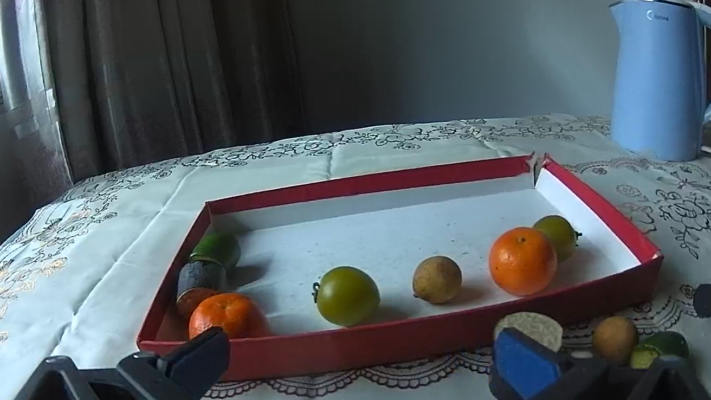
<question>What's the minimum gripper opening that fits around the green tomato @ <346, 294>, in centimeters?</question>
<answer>approximately 3.4 cm</answer>
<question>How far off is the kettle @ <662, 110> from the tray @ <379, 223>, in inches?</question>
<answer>approximately 16.9 in</answer>
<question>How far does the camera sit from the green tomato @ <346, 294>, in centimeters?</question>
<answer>approximately 22.0 cm</answer>
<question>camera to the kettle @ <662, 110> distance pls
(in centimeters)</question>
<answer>approximately 41.9 cm</answer>
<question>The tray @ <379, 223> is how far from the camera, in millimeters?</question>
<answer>approximately 342 mm</answer>
